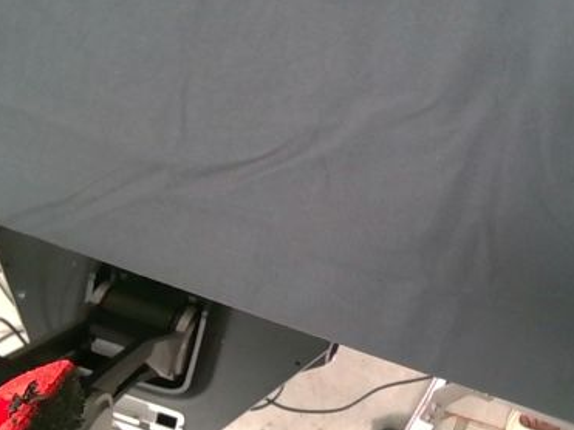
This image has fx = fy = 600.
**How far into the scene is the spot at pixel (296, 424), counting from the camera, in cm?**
I'd estimate 137.8 centimetres.

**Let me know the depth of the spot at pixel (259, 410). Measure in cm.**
138.5 centimetres, roughly.

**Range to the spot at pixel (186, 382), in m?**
1.021 metres from the camera.

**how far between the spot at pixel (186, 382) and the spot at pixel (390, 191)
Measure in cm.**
Approximately 80.1 centimetres.

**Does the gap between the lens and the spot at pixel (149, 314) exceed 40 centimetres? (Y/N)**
Y.

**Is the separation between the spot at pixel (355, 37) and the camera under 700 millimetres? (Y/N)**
Y.

